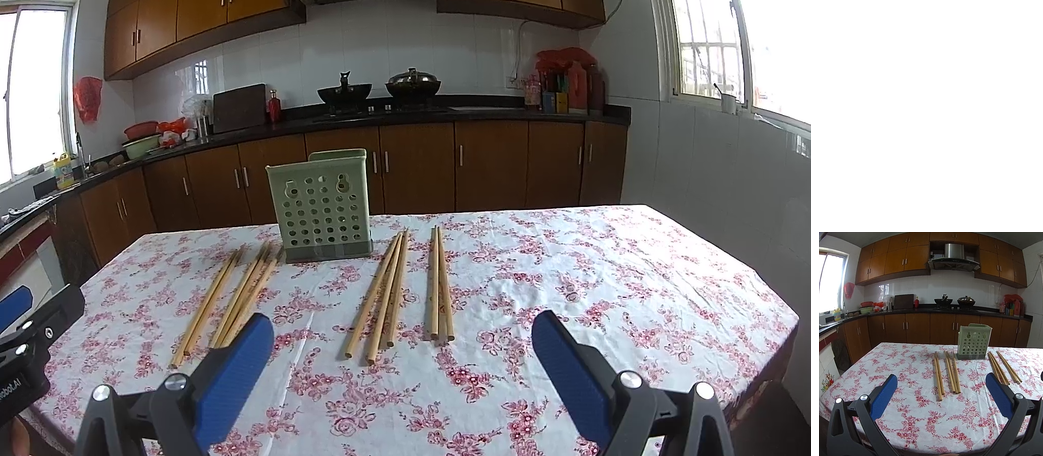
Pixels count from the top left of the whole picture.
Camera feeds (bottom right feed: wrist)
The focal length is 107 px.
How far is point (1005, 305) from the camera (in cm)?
182.6
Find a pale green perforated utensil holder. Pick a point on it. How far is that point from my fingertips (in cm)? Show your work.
Where the fingertips would meet: pixel (941, 371), depth ≈ 13.1 cm
Pale green perforated utensil holder: pixel (973, 342), depth ≈ 40.9 cm
Forward = object depth - fingertip depth = 40.9 - 13.1 = 27.8 cm
Right of the fingertips ≈ 12.5 cm
Down from the fingertips ≈ -4.1 cm
Total distance = sqrt(forward^2 + right^2 + down^2) = sqrt(27.8^2 + 12.5^2 + (-4.1)^2) = 30.8 cm
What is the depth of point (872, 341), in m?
1.634
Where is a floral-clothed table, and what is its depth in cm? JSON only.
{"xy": [908, 370], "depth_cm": 34.9}
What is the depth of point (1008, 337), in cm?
160.0
